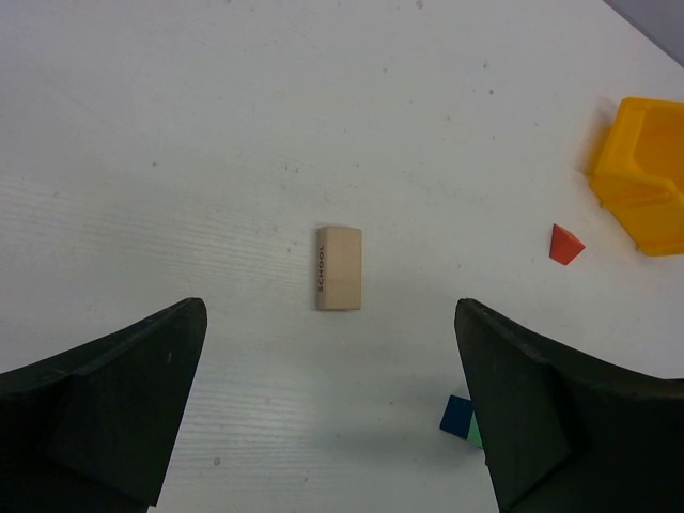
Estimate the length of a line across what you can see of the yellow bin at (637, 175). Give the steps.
Real size ≈ 17.7 cm
Endpoints: (636, 98), (636, 247)
Size in pixels = 247 - 98 = 149 px
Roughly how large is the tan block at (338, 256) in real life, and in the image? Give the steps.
Real size ≈ 5.9 cm
Endpoints: (338, 309), (339, 227)
Size in pixels = √((339 - 338)² + (309 - 227)²) = 82 px
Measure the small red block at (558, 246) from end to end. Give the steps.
Real size ≈ 3.0 cm
Endpoints: (549, 255), (571, 234)
Size in pixels = √((571 - 549)² + (255 - 234)²) = 30 px
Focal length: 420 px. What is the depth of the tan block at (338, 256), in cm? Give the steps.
Depth = focal length · real size / size in pixels = 420 · 5.9 / 82 = 30.2 cm
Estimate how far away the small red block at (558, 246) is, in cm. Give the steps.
Depth = focal length · real size / size in pixels = 420 · 3.0 / 30 = 42.0 cm
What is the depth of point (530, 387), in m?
0.09
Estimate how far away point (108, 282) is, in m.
0.24
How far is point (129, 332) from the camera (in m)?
0.11
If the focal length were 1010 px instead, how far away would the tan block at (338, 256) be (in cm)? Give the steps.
Depth = focal length · real size / size in pixels = 1010 · 5.9 / 82 = 72.7 cm
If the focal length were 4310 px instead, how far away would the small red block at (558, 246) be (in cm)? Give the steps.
Depth = focal length · real size / size in pixels = 4310 · 3.0 / 30 = 431.0 cm
